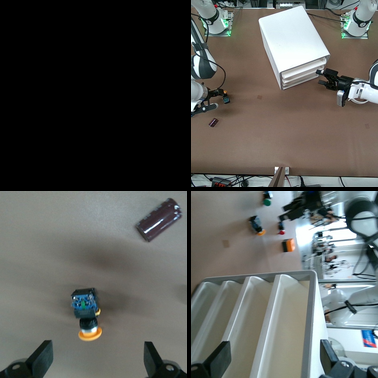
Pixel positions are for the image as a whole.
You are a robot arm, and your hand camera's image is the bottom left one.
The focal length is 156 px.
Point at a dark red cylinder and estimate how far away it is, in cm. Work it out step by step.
Pixel: (159, 219)
Opposite edges: (152, 210), (166, 228)
Size in pixels = sqrt((166 - 152)^2 + (228 - 210)^2) = 23 px
Physical size ≈ 3.0 cm
Depth = focal length * physical size / size in pixels = 156 * 3.0 / 23 = 20.3 cm
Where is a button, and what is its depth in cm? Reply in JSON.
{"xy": [86, 315], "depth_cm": 24.0}
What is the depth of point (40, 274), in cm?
24.7
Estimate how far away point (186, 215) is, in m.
0.21
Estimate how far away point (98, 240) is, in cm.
22.7
